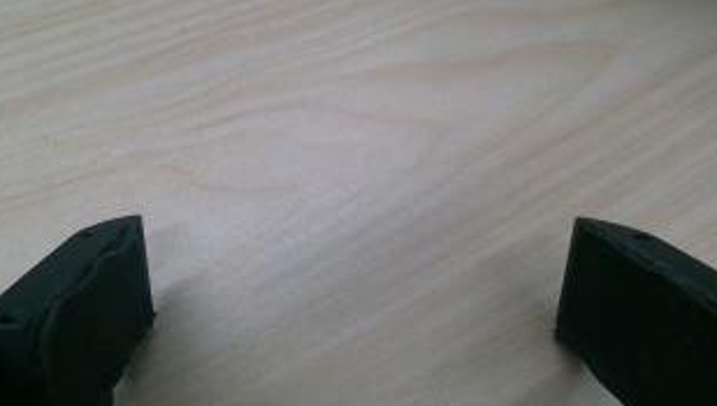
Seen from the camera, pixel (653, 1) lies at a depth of 155 millimeters.
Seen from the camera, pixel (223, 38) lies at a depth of 137 millimeters.
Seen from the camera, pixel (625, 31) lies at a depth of 148 millimeters.
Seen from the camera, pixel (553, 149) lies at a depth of 126 millimeters.
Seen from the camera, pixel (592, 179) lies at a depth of 122 millimeters.
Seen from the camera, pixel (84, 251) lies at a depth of 71 millimeters.
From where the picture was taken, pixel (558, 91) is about 135 millimeters away.
